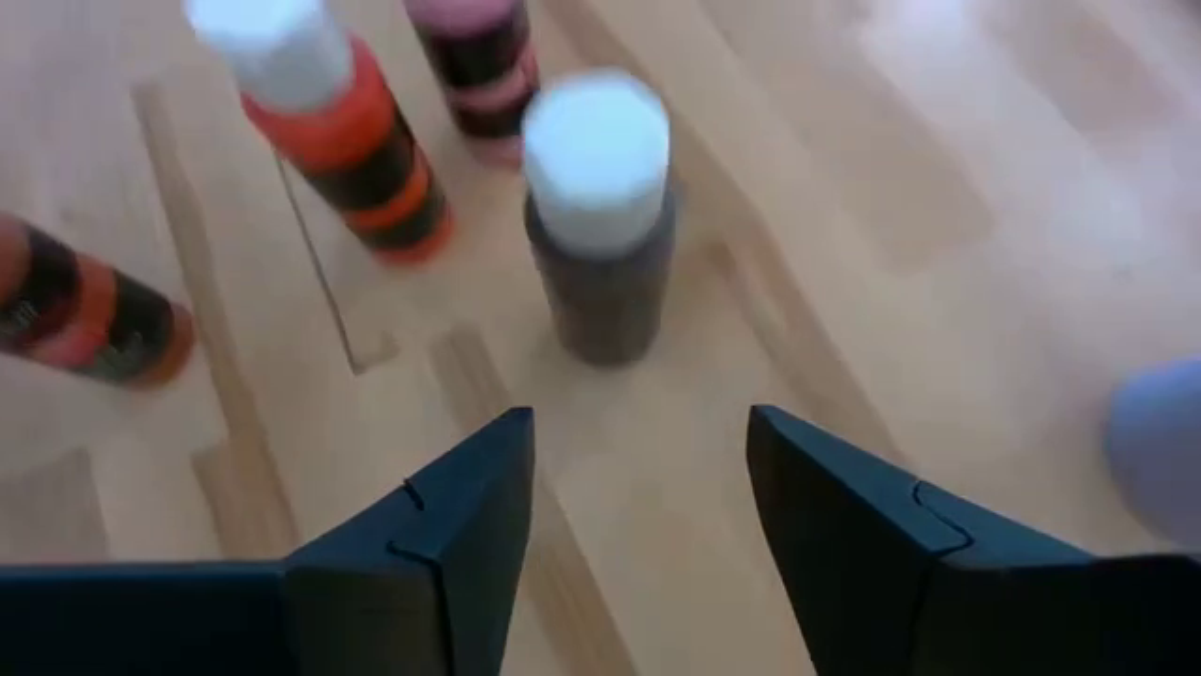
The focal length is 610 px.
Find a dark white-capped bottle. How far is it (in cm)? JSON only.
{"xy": [601, 216], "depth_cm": 10.8}
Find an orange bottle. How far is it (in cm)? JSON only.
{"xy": [348, 121], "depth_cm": 14.4}
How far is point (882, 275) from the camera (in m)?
0.203
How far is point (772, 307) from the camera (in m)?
0.201
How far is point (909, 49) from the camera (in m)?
0.230
